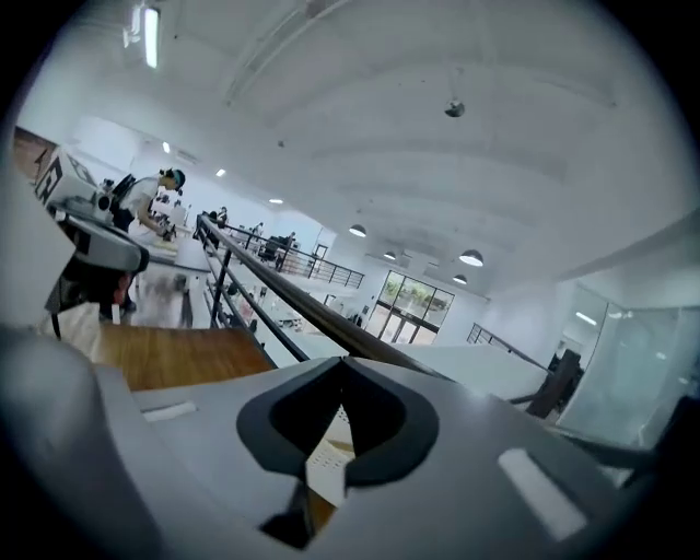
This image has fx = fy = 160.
(1) Which object lies further away from the lens, the spot at <362, 171> or the spot at <365, 346>?
Solution: spot at <362, 171>
(2) Find the depth of the spot at <450, 202>. Measure in m. Number only.
Solution: 3.43
(3) Along the viewing direction, how far away is the spot at <209, 362>? Measure in m. Number only.
Solution: 0.43
(4) Compute the norm of the vector from the spot at <209, 362> to the spot at <450, 202>. Measure in m. Number only.
Solution: 4.72
